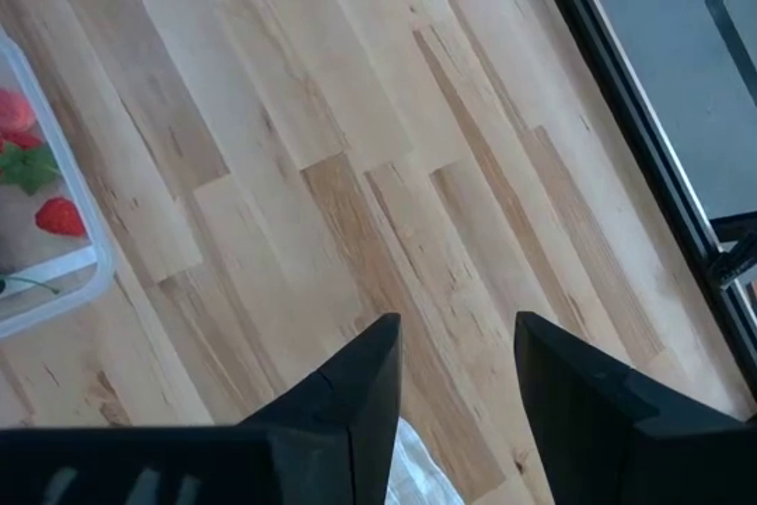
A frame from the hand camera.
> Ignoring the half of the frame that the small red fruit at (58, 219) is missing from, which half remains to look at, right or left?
left
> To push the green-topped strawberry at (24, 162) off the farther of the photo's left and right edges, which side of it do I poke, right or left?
left
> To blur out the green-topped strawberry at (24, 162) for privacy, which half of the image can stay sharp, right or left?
right
